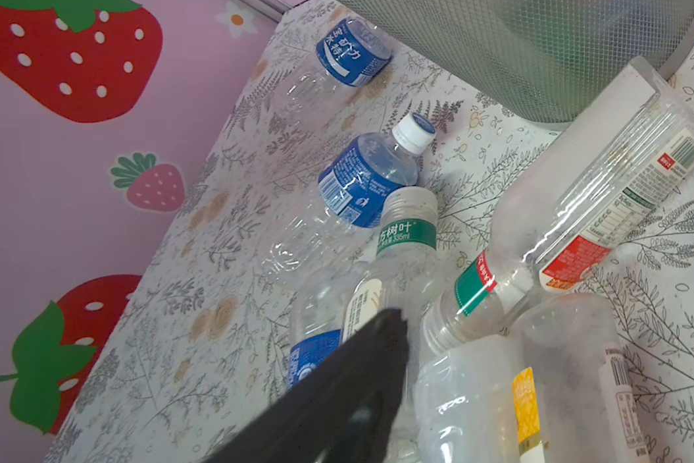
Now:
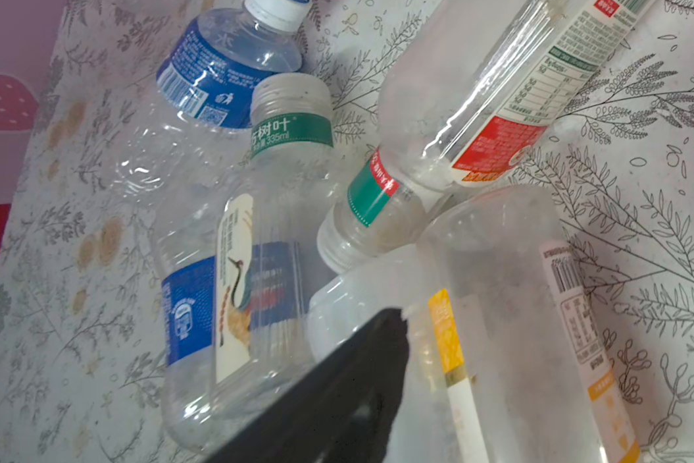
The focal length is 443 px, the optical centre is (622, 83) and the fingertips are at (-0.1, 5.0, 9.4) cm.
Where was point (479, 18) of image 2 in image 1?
[573, 162]
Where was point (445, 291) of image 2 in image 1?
[529, 369]
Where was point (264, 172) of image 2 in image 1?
[388, 264]
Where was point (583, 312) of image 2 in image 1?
[632, 407]
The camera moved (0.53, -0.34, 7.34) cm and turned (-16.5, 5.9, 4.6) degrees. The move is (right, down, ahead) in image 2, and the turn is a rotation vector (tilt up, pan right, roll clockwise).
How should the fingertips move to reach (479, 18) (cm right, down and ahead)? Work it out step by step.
Match in image 1: (573, 162)
Lens distortion: small
With the camera's turn undone = (573, 162) rotated by (16.5, -5.9, -4.6) degrees = (528, 39)
Shift in x = 528 - 479 = 49 px
Pixels from centre = 528 - 622 = -94 px
Depth = (focal length × move right - pixels from centre × move ahead) / shift = (443 × 0.53 - (-94) × 7.34) / 49 = (234.79 - (-689.96)) / 49 = 924.75 / 49 = 18.9 cm
Right of the camera ≈ -6.1 cm
Down from the camera ≈ -2.6 cm
From the fingertips = (right, down, depth) - fingertips = (-6.1, -2.6, 18.9) - (-0.1, 5.0, 9.4) = (-6.0, -7.6, 9.5) cm
Between the fingers? no
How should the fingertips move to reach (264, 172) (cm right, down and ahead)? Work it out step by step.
Match in image 1: (388, 264)
Lens distortion: small
With the camera's turn undone = (388, 264) rotated by (16.5, -5.9, -4.6) degrees = (358, 153)
Shift in x = 358 - 264 = 94 px
Pixels from centre = 358 - 622 = -264 px
Depth = (focal length × move right - pixels from centre × move ahead) / shift = (443 × 0.53 - (-264) × 7.34) / 94 = (234.79 - (-1937.76)) / 94 = 2172.55 / 94 = 23.1 cm
Right of the camera ≈ -18.7 cm
Down from the camera ≈ 4.4 cm
From the fingertips = (right, down, depth) - fingertips = (-18.7, 4.4, 23.1) - (-0.1, 5.0, 9.4) = (-18.6, -0.6, 13.7) cm
Between the fingers? no
